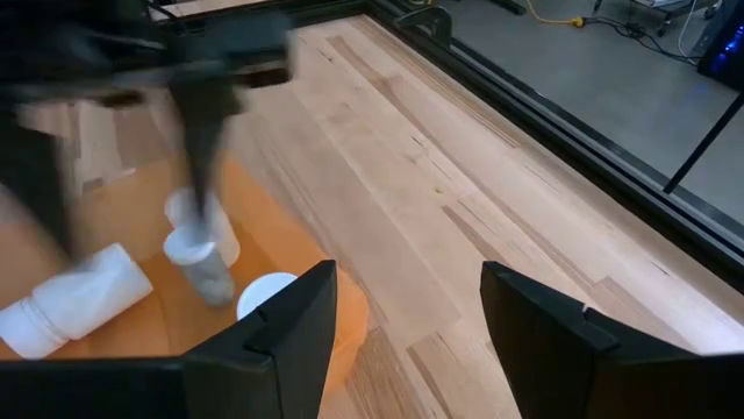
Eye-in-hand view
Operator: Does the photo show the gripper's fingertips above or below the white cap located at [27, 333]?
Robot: In the photo, the gripper's fingertips are above the white cap located at [27, 333].
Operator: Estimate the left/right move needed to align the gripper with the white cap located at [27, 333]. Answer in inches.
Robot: Probably 8.1 in to the left.
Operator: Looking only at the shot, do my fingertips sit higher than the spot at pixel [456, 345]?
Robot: Yes.
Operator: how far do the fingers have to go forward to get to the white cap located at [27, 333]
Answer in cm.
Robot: 7.6 cm or so.
